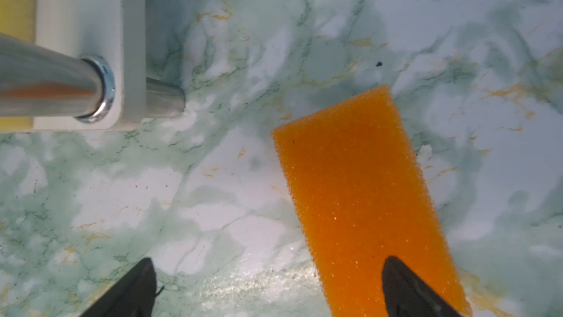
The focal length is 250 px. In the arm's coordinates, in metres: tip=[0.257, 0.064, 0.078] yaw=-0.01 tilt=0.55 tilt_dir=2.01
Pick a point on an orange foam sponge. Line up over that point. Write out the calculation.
Orange foam sponge: pixel (367, 216)
Spot straight below the gripper: (292, 214)
Offset right in the picture ≈ 0.043 m
Offset up in the picture ≈ 0.007 m
Picture right, in the arm's axes = (cos(yaw), sin(yaw)) = (cos(-0.01), sin(-0.01)) = (1.000, -0.010)
Picture up, in the arm's axes = (-sin(yaw), cos(yaw)) = (0.010, 1.000)
Move = offset right × picture right + offset up × picture up = 0.043 × (1.000, -0.010) + 0.007 × (0.010, 1.000) = (0.043, 0.007) m
Goal = tip + move = (0.257, 0.064) + (0.043, 0.007) = (0.300, 0.071) m
Distance to move = √(0.043² + 0.007²) = 0.044 m
Lined up to begin with (within 0.02 m)? 0.044 ≥ 0.02, so no
